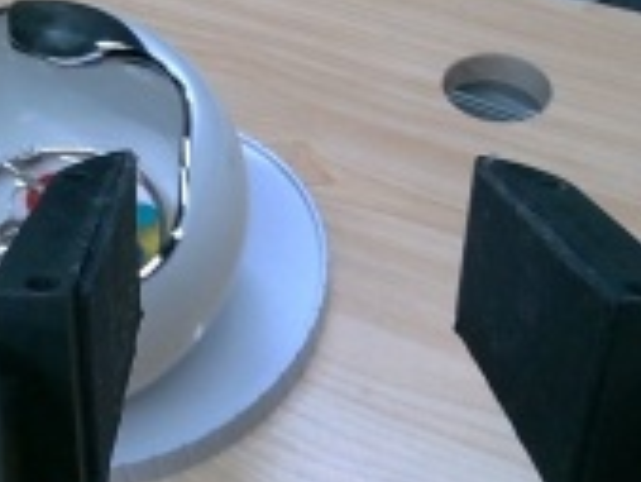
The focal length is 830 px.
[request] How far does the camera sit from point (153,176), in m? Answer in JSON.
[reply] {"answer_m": 0.296}
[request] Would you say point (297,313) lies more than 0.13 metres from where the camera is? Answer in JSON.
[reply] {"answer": true}
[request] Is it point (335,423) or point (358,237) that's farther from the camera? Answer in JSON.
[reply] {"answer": "point (358,237)"}
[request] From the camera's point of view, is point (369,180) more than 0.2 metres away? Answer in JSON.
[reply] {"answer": true}
